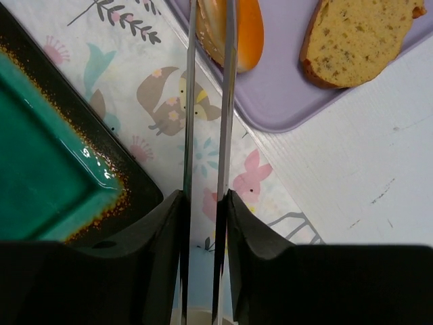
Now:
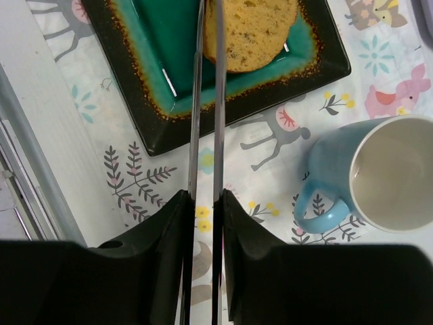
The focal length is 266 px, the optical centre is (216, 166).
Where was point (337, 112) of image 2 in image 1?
hidden
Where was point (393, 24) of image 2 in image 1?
[209, 117]
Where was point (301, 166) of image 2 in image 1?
hidden
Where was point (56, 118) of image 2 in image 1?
out of view
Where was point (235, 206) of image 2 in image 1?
on the gripper
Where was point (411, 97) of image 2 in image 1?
[251, 190]
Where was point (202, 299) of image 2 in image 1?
out of view
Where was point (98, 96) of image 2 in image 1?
out of view
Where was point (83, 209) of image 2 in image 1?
out of view
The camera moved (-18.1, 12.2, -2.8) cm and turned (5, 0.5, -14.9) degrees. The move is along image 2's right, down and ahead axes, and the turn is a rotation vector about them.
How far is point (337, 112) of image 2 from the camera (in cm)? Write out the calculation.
Match in image 1: hidden, so can't triangulate
Depth: about 27.3 cm
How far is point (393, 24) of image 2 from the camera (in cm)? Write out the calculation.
Match in image 1: (209, 117)
Lens distortion: small
Without the rotation = (209, 117) rotated by (-5, -0.5, 14.9) degrees = (217, 140)
Parallax in x = 217 - 393 = -176 px
Pixels from centre = 217 - 216 = 1 px
Depth = (focal length * move right - pixels from centre * move ahead) / parallax = (266 * (-18.1) - 1 * (-2.8)) / (-176) = (-4814.6 - (-2.8)) / (-176) = -4811.8 / (-176) = 27.3 cm
